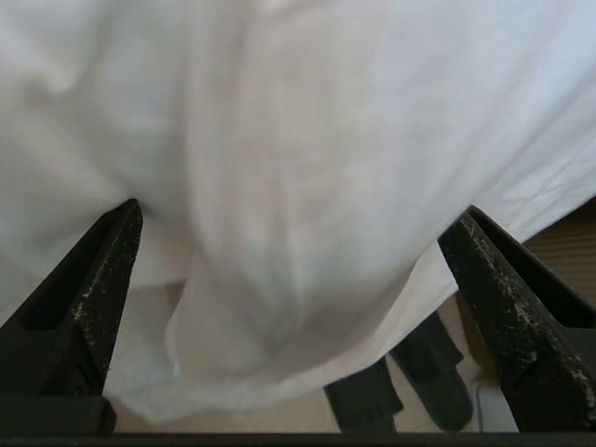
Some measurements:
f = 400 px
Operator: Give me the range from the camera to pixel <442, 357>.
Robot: 69.9 centimeters
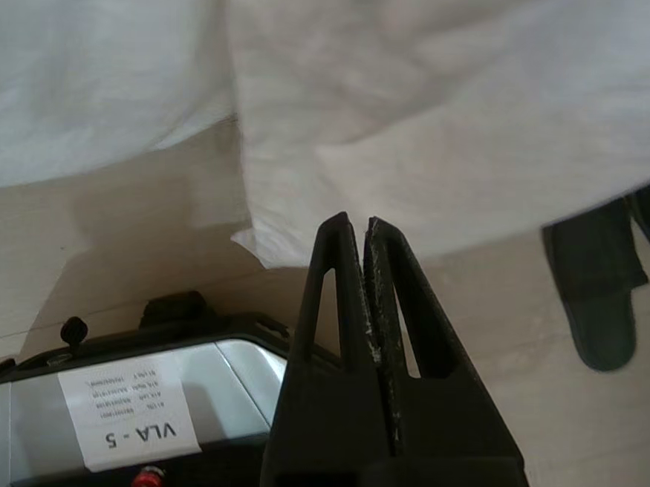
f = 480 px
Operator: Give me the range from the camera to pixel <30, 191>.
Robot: 68.3 centimeters
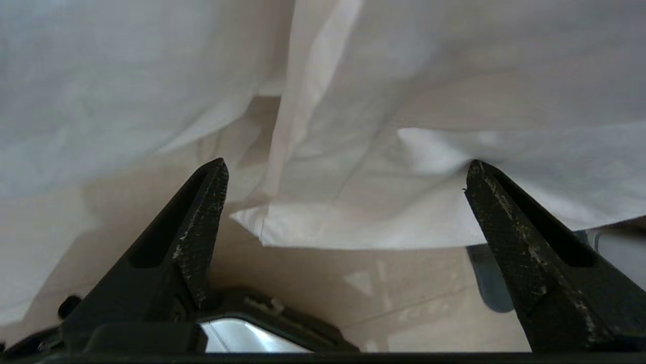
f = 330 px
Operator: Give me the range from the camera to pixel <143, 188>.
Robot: 56.7 centimeters
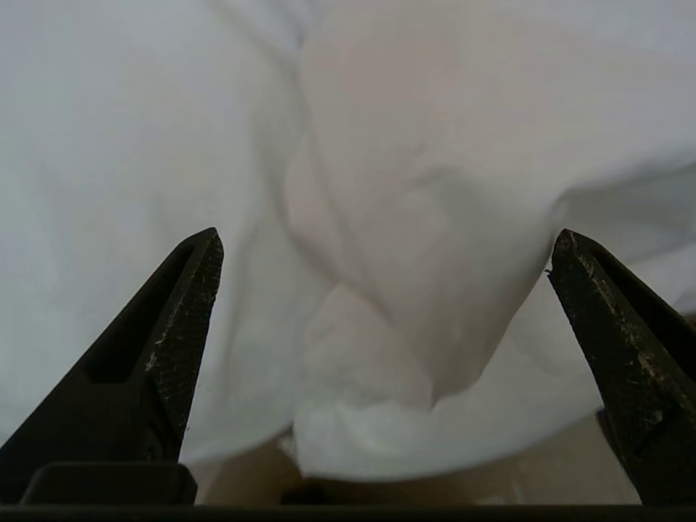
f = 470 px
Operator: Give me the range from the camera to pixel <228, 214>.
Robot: 24.0 centimeters
